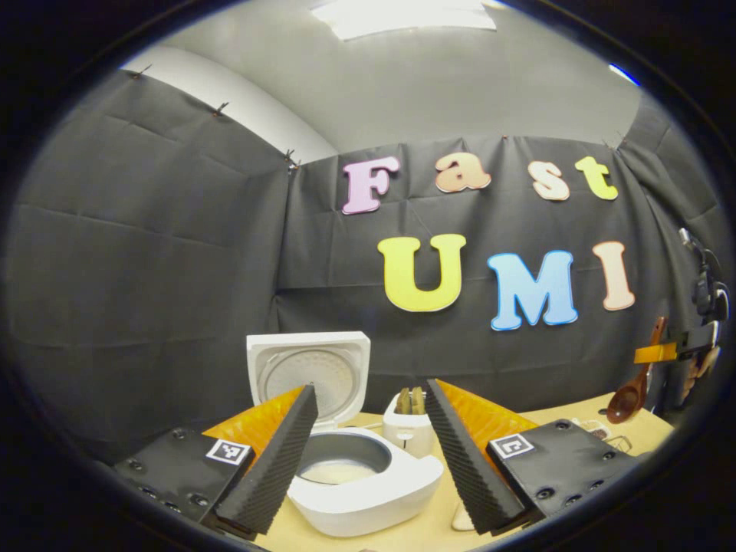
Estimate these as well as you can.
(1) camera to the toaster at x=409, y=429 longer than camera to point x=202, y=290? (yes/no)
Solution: No.
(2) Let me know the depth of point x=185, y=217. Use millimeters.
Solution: Around 696 mm.
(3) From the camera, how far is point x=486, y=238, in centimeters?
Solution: Around 86 cm.
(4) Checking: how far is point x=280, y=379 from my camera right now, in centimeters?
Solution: Around 41 cm.
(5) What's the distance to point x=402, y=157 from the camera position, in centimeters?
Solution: Around 110 cm.
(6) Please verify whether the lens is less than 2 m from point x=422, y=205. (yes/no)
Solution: Yes.
